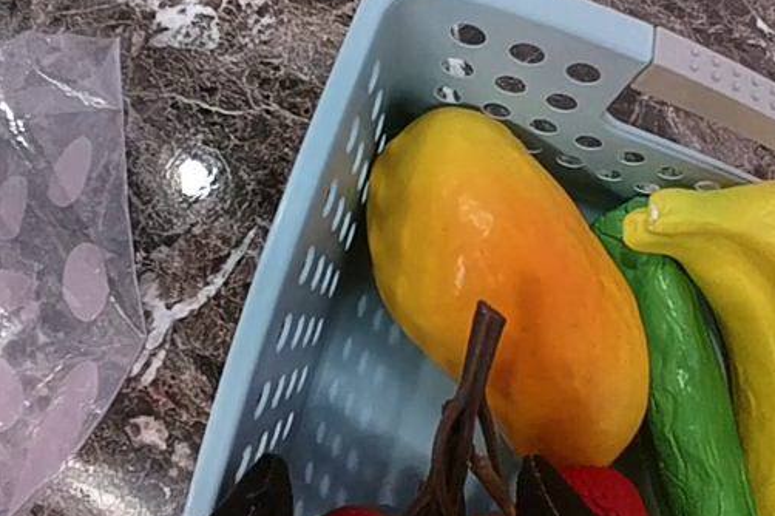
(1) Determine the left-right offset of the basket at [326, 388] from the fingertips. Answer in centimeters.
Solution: Left by 2.6 cm.
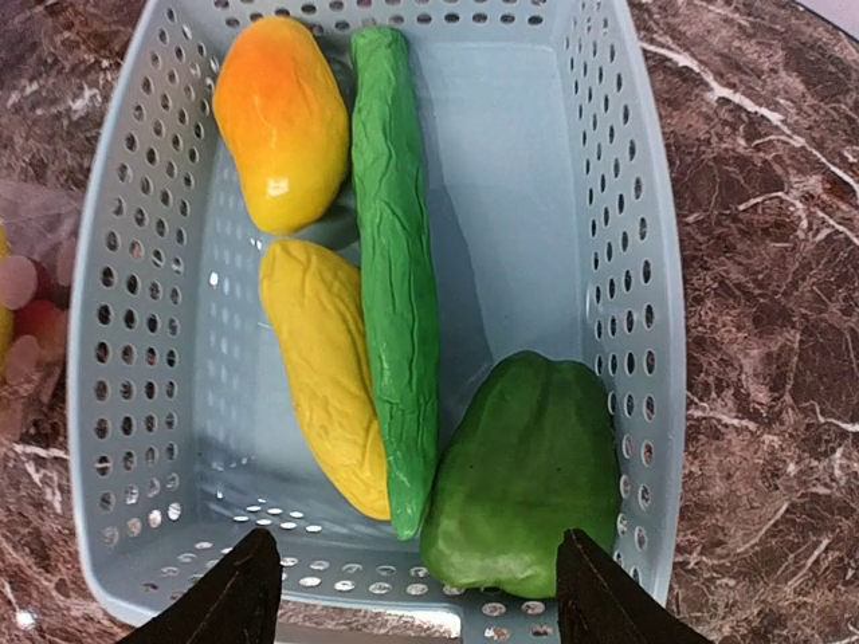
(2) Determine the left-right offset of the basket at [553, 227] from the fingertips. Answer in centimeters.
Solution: Right by 6.5 cm.
